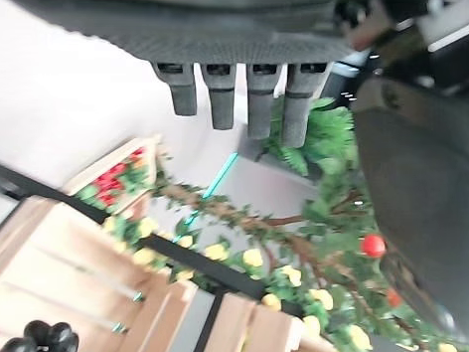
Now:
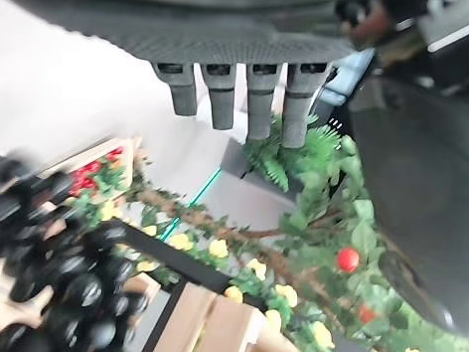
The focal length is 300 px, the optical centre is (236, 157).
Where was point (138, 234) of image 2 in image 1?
[175, 247]
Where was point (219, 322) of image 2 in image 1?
[261, 329]
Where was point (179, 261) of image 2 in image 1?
[216, 270]
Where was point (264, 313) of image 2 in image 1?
[303, 319]
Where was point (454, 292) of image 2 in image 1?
on the gripper
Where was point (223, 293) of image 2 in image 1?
[261, 301]
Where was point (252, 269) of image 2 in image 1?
[286, 275]
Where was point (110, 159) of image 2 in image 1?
[133, 159]
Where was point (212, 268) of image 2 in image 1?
[247, 276]
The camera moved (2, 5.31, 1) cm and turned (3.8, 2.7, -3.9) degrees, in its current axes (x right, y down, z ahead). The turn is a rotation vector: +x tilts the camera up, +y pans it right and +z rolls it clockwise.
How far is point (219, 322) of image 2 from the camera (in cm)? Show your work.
In image 1: (261, 329)
Lens distortion: small
Without the rotation = (261, 329) rotated by (-3.8, -2.7, 3.9) degrees = (235, 357)
Shift in y = 357 - 322 = 35 px
Pixels from centre = 357 - 157 = 200 px
Depth = (focal length * move down - pixels from centre * move ahead) / shift = (300 * 5.31 - 200 * 1) / 35 = (1593 - 200) / 35 = 1393 / 35 = 39.8 cm
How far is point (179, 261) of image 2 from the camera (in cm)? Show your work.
In image 1: (216, 270)
Lens distortion: small
Without the rotation = (216, 270) rotated by (-3.8, -2.7, 3.9) degrees = (192, 292)
Shift in y = 292 - 261 = 31 px
Pixels from centre = 292 - 157 = 135 px
Depth = (focal length * move down - pixels from centre * move ahead) / shift = (300 * 5.31 - 135 * 1) / 31 = (1593 - 135) / 31 = 1458 / 31 = 47.0 cm
